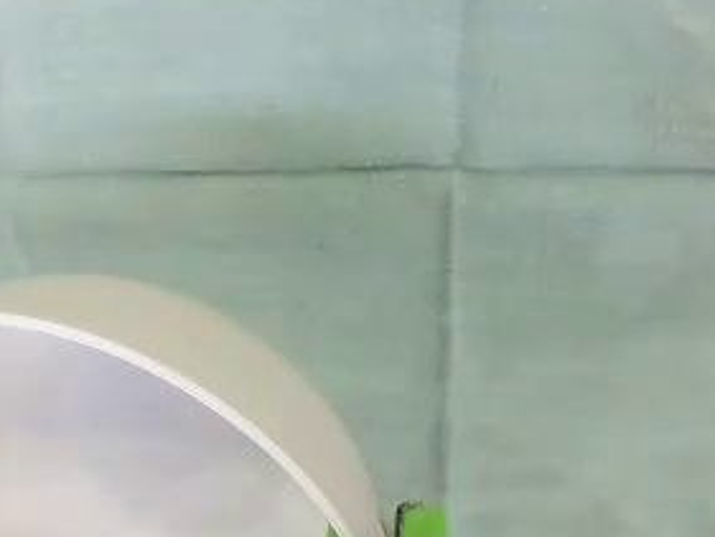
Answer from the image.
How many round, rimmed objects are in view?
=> Just one
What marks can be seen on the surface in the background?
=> It has fold creases that cross each other, one running side to side and one running up and down.
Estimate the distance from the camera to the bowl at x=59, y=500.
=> Approx. 17.7 cm.
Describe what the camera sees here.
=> A pale green-blue sheet with crossing creases fills most of the view. Part of a round beige object with a white rim and a pale inside, which looks like a bowl, is in the lower left. Bright green pieces, probably the gripper's fingertips, show at the bottom edge beside it.
